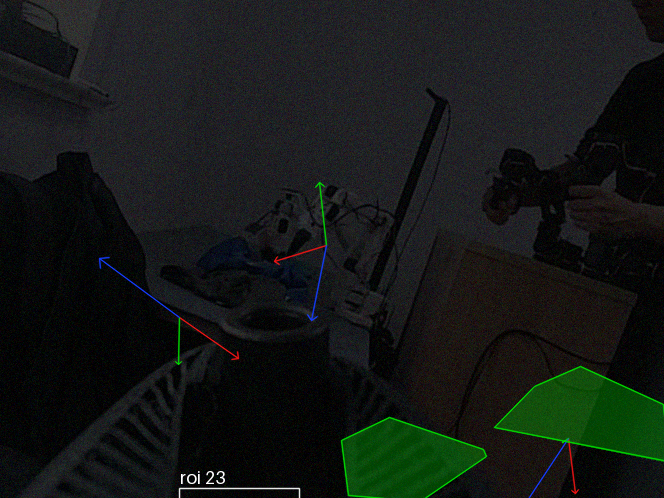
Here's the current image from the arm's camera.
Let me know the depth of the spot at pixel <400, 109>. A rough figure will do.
77in.
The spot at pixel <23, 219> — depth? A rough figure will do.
26in.
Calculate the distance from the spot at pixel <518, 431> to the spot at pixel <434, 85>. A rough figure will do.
46in.
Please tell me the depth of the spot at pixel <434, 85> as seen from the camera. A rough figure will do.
77in.
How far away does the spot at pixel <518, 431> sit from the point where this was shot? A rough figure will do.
42in.
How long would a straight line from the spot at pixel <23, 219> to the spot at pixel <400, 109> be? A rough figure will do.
57in.
